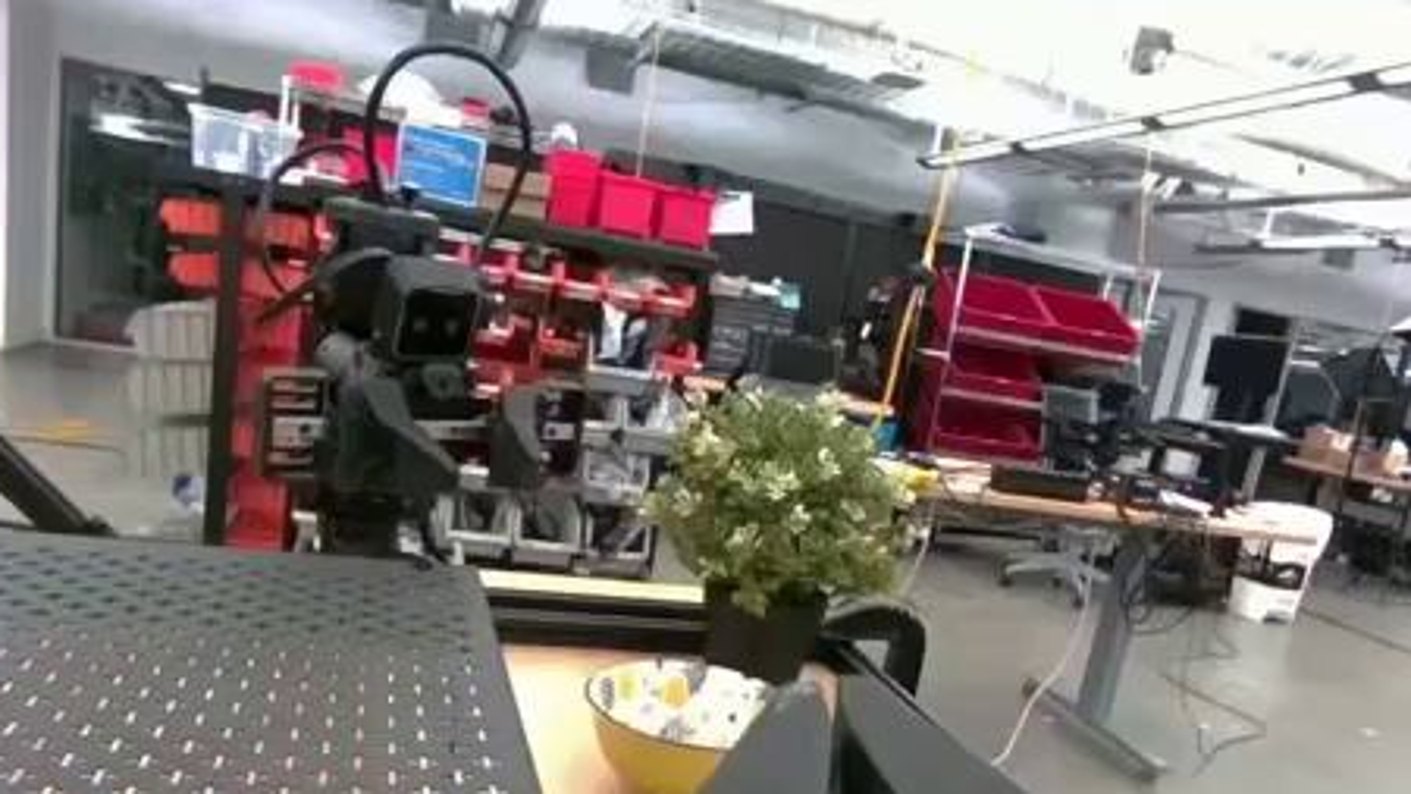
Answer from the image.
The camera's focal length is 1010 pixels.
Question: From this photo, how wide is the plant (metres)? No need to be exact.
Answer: 0.16 m

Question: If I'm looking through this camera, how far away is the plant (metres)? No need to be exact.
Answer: 0.62 m

